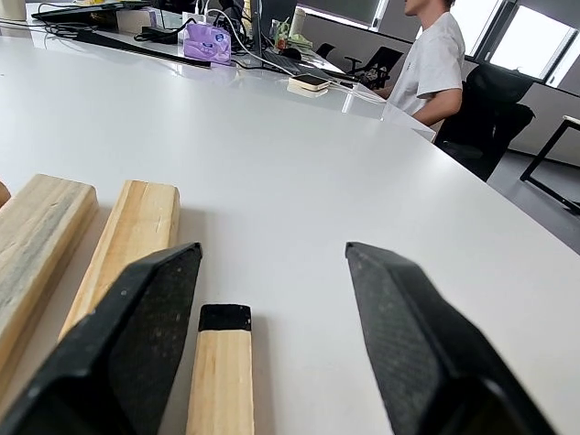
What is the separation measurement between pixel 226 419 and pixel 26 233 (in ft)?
0.388

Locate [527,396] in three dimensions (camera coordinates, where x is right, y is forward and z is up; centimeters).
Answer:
(4.0, 4.6, -3.0)

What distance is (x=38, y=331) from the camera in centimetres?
10.5

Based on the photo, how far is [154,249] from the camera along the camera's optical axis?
13.2 centimetres

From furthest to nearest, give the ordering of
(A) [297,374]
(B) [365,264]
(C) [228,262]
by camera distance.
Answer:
(C) [228,262], (A) [297,374], (B) [365,264]

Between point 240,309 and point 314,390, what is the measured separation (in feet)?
0.152

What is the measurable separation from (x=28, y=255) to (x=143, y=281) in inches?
3.44

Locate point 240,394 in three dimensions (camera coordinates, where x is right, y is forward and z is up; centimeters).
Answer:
(-1.7, 9.3, -6.2)

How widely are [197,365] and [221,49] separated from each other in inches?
29.34

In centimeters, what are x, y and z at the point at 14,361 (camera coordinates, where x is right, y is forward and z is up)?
(-9.7, 9.1, -5.0)

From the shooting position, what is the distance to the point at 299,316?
142 millimetres

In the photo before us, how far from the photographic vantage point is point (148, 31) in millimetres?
732

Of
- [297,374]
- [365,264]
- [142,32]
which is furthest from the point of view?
[142,32]

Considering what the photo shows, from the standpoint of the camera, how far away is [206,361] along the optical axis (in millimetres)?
100

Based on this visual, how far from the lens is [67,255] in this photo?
5.19 inches

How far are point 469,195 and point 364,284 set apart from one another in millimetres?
332

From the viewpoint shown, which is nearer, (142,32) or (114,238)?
(114,238)

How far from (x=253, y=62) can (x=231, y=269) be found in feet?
2.486

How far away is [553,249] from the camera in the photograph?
0.929 feet

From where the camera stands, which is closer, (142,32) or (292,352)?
(292,352)

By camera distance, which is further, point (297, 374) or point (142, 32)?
point (142, 32)

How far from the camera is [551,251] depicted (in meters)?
0.278

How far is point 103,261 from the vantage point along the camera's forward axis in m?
0.119
